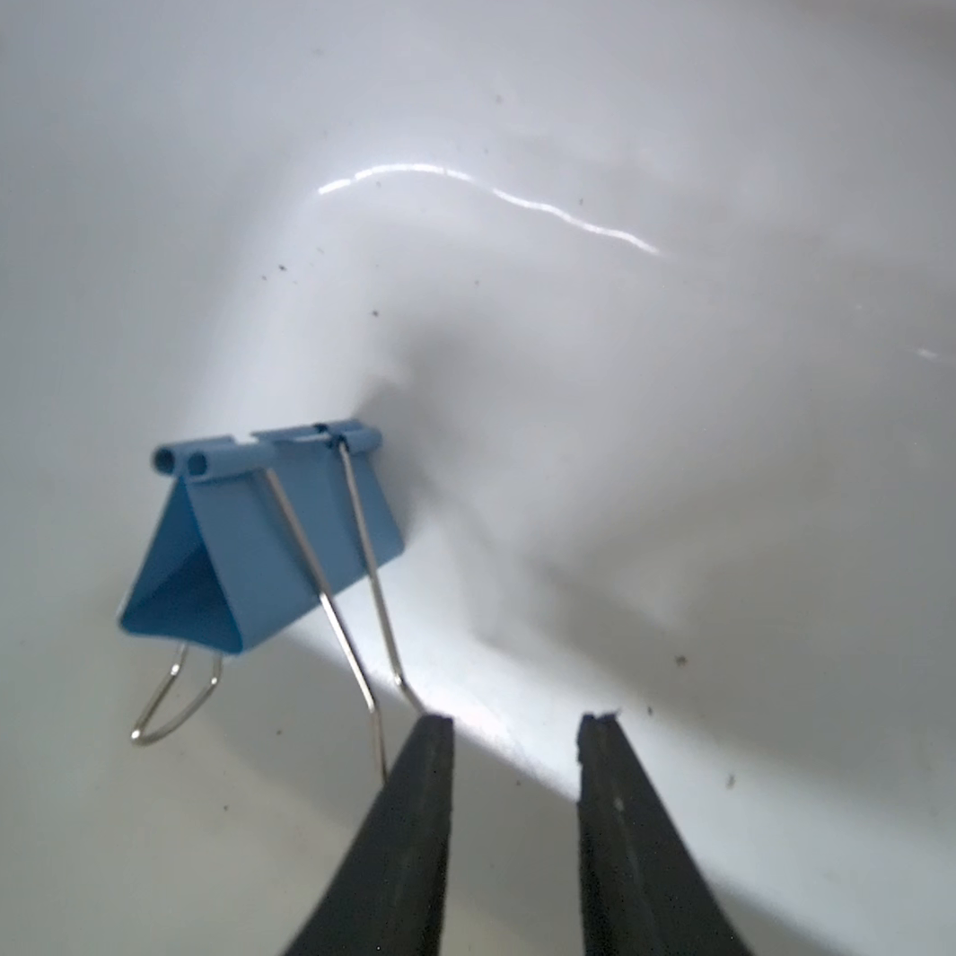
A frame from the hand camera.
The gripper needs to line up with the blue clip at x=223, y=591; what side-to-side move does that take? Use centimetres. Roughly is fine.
4 cm left
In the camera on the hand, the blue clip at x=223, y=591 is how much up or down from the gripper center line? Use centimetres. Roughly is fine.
3 cm up
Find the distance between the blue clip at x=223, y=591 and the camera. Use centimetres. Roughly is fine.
8 cm
